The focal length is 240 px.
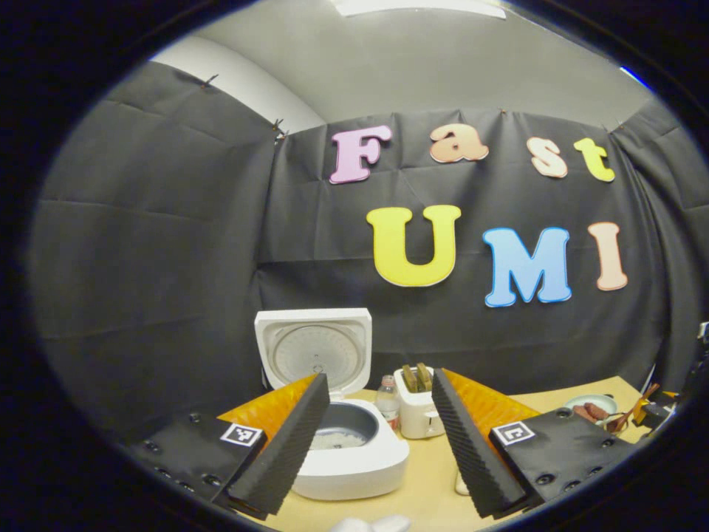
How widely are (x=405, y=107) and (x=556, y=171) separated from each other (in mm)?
2193

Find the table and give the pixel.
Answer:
(423, 480)

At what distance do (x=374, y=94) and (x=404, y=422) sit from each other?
10.083 ft

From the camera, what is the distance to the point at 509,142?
0.719 metres

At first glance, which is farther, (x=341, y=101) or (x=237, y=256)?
(x=341, y=101)

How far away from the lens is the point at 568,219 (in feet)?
2.024

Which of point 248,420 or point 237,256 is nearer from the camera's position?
point 248,420

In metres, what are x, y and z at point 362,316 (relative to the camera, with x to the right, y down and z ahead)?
(0.016, 0.126, 0.505)

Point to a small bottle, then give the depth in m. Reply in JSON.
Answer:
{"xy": [388, 403], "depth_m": 0.516}

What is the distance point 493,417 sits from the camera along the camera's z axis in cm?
7.2

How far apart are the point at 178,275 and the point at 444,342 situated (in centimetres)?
103.4

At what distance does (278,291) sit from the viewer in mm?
1038

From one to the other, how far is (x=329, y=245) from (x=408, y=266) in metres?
0.348

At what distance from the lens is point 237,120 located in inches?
34.66

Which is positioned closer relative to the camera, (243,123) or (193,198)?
(193,198)

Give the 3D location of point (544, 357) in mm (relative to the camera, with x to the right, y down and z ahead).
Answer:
(725, 411, 623)

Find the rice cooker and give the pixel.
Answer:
[349, 458]

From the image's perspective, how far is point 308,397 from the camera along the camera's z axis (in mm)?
111

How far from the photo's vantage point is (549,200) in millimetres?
655

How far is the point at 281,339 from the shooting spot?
0.488 m
